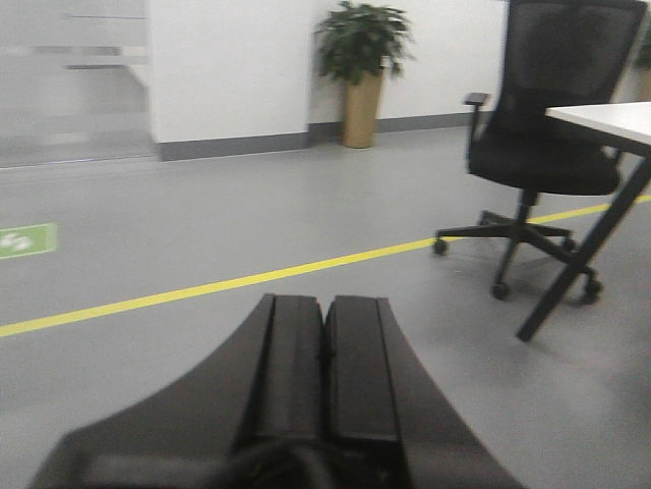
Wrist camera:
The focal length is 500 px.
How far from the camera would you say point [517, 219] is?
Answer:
~203.3 cm.
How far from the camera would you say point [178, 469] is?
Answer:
~6.3 cm.
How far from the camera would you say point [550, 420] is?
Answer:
~131.6 cm.
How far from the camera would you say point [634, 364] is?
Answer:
~154.4 cm.
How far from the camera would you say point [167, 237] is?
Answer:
~211.1 cm.
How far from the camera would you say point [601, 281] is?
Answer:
~200.0 cm.
